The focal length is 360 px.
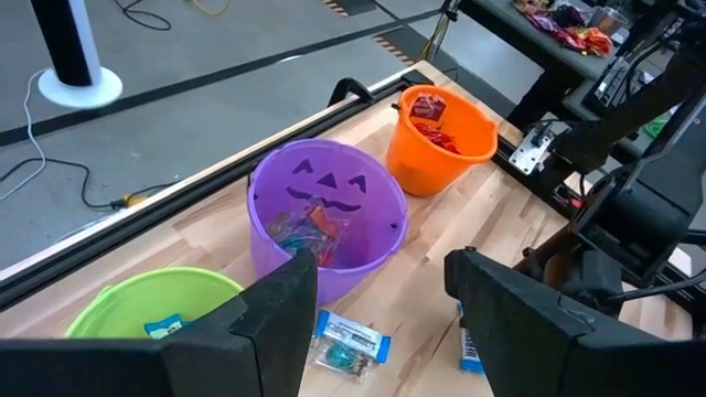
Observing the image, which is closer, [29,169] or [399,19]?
[29,169]

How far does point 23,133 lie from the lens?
1.37 meters

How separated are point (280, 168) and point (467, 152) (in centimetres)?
33.3

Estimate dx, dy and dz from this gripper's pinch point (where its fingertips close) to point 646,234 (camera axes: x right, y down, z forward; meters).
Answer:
(0.249, 0.010, 0.205)

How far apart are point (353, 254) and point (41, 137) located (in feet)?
5.11

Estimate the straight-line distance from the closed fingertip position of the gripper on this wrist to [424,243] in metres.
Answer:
0.47

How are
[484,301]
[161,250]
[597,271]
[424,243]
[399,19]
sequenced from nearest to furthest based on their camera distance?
[484,301] → [597,271] → [161,250] → [424,243] → [399,19]

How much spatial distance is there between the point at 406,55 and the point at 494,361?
289.2 cm

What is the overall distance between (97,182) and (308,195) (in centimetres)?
125.5

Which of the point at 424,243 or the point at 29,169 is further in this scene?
the point at 29,169

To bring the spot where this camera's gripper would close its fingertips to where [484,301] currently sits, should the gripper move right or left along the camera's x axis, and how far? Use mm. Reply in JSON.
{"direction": "right", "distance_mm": 22}

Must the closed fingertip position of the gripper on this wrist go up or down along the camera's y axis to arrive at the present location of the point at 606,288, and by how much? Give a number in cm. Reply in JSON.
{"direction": "down", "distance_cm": 5.4}

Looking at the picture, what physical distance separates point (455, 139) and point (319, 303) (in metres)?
0.37

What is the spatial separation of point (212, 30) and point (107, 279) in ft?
7.13

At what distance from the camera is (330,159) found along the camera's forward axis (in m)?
0.45

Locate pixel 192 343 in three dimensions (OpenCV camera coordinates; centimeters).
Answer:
(-1.9, 1.7, 4.2)

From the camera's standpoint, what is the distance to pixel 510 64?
3.13 m

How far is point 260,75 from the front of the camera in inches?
80.02

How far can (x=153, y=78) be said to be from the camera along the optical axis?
175.8cm

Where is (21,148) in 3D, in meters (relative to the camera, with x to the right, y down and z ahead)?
(-1.261, -0.202, 1.333)

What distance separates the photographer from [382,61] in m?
2.56

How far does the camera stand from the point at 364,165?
0.45m

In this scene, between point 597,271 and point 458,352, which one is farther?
point 458,352

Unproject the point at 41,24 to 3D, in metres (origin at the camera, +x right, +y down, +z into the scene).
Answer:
(-1.174, -0.661, 1.322)

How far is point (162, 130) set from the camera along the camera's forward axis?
159.0cm

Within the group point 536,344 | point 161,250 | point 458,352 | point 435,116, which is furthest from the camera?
point 435,116

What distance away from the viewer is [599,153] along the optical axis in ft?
2.00
